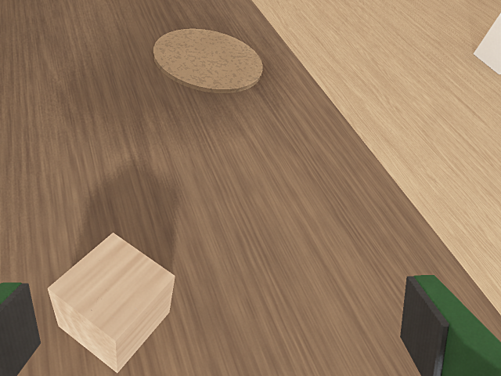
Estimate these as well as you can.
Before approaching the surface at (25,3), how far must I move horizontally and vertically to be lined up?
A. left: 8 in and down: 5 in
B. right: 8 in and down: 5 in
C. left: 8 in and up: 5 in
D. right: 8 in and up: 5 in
C
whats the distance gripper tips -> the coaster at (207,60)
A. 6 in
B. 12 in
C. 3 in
B
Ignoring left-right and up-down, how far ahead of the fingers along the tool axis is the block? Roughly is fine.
2 in.
